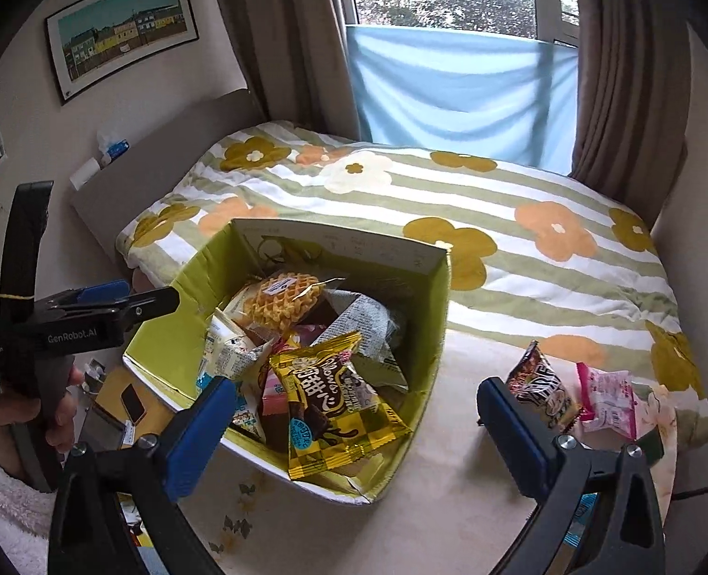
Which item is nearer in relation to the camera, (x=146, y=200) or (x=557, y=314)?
(x=557, y=314)

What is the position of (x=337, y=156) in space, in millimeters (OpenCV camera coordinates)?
(-65, -537, 1082)

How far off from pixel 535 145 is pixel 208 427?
148.0 cm

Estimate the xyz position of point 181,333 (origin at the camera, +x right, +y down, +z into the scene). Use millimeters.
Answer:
(-221, 57, 316)

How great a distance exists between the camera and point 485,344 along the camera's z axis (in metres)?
0.334

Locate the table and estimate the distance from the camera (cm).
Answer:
(447, 469), 24.2 cm

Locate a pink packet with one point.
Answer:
[607, 397]

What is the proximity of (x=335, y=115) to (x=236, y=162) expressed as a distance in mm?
578

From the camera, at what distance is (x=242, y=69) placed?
1.040 metres

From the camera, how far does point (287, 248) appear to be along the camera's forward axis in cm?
37.4

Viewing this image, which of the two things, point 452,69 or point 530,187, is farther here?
point 452,69

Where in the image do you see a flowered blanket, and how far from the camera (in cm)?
(494, 190), 82.0 cm

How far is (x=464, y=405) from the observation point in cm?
28.5

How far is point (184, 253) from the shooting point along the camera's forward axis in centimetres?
68.9

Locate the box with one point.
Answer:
(428,334)

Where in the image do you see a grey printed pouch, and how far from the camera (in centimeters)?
(364, 316), 28.5 centimeters

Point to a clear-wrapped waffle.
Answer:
(282, 301)

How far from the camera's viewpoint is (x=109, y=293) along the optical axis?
0.142m

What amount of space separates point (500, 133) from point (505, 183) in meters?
0.454

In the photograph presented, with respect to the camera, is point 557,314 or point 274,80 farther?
point 274,80

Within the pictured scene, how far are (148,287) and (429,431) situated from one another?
32.58 inches

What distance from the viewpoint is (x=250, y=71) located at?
1.058 meters

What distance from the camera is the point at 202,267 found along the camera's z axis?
0.350 metres
